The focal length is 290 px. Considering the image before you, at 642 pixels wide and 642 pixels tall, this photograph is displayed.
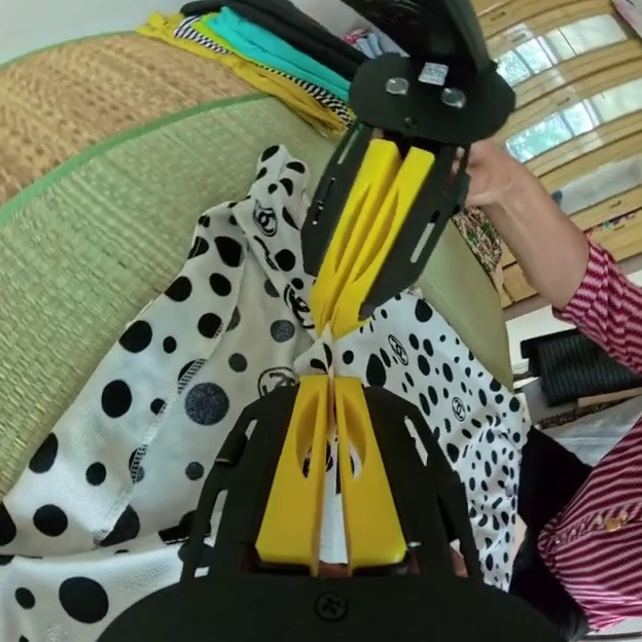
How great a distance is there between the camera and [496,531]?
11.75 inches

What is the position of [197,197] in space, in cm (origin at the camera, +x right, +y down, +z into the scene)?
(-10.3, -10.9, 22.7)

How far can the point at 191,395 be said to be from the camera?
0.512 feet

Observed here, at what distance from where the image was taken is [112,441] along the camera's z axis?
4.39 inches

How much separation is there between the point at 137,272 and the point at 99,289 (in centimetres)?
2.8

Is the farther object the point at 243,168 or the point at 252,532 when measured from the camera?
the point at 243,168

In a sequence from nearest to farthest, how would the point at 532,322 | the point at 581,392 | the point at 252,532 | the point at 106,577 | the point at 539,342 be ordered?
the point at 252,532 → the point at 106,577 → the point at 581,392 → the point at 539,342 → the point at 532,322

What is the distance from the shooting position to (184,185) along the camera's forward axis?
224 mm

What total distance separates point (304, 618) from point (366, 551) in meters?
0.02

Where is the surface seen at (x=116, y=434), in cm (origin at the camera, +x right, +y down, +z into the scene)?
(-10.3, 5.0, 11.5)

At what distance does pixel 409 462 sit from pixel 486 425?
0.40m

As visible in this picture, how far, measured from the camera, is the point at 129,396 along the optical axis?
129 mm

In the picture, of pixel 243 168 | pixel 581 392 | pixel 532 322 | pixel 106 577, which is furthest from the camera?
pixel 532 322

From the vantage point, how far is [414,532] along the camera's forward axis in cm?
5.4

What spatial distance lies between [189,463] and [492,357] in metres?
0.57

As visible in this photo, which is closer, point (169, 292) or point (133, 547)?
point (133, 547)

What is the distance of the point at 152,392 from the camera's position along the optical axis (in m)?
0.14

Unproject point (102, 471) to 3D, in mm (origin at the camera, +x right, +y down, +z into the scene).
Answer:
(-105, 63, 100)

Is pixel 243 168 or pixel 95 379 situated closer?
pixel 95 379

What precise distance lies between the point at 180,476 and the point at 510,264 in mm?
2063

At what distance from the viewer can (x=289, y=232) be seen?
0.25 m

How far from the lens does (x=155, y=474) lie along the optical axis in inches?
4.84

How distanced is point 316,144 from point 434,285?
28.9 cm
